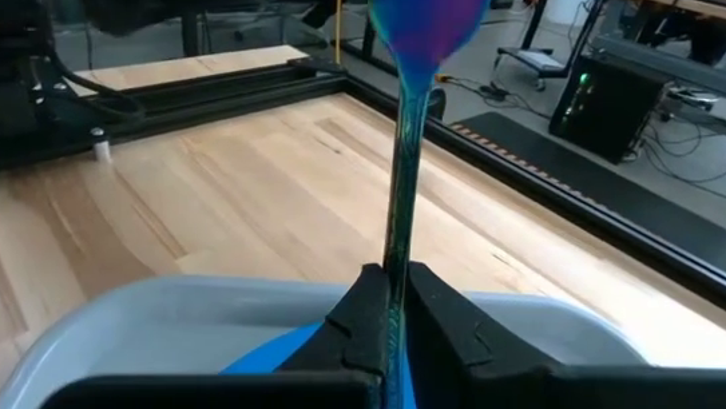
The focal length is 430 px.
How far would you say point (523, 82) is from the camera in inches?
133.60

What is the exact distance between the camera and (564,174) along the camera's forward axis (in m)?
2.168

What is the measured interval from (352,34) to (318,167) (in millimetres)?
3488

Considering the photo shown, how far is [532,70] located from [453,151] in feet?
11.569

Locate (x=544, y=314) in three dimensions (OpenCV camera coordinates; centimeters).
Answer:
(11.8, 7.2, 28.4)

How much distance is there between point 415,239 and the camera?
0.362 meters

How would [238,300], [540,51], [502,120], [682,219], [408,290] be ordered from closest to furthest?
[408,290], [238,300], [682,219], [502,120], [540,51]

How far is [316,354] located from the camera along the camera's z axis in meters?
0.062

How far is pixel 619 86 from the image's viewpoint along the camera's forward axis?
2295 millimetres

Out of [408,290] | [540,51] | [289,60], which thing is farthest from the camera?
[540,51]

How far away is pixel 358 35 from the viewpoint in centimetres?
361.6

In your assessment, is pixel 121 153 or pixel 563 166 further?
pixel 563 166

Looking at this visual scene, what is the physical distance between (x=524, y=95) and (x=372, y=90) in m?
2.884

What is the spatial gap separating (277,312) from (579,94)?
8.711 ft

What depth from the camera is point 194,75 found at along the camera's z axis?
533 millimetres

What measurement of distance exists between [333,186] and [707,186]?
8.621 feet

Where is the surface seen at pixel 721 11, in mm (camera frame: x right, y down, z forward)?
(1488, -803, 1821)

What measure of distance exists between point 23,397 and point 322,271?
179mm

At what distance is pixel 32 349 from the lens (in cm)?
21.4

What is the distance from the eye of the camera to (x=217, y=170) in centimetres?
39.7

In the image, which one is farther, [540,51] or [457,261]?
[540,51]

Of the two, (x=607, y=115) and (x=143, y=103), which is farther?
(x=607, y=115)

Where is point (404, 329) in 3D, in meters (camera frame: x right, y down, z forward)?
(0.009, 0.026, 0.091)
